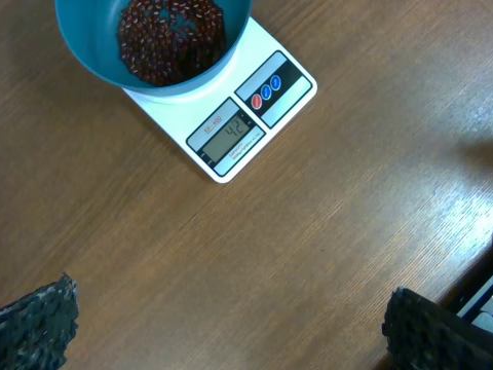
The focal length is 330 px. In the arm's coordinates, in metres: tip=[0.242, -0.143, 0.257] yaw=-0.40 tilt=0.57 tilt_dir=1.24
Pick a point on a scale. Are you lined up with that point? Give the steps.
Scale: at (223, 119)
Where the gripper would land: (245, 244)
Gap right in the image ≈ -0.024 m
Gap up in the image ≈ 0.131 m
Image right, in the arm's axes = (cos(yaw), sin(yaw)) = (cos(-0.40), sin(-0.40)) = (0.921, -0.389)
Image up, in the arm's axes = (-sin(yaw), cos(yaw)) = (0.389, 0.921)
Move = gap right * image right + gap up * image up = -0.024 * (0.921, -0.389) + 0.131 * (0.389, 0.921) = (0.029, 0.130) m
Goal = tip + move = (0.242, -0.143) + (0.029, 0.130) = (0.271, -0.013) m
Distance to move = sqrt(0.029^2 + 0.130^2) = 0.133 m
Lined up (within 0.02 m)? 0.133 >= 0.02, so no
